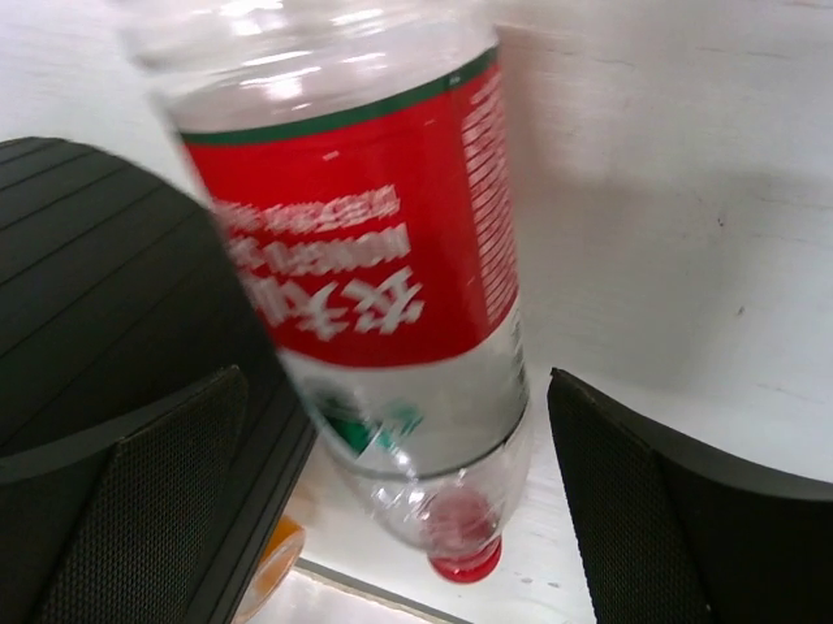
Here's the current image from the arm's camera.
end effector lateral offset to the bottle @ (336,122): 0.006 m left.
the bottle @ (336,122) camera range: 0.075 m.
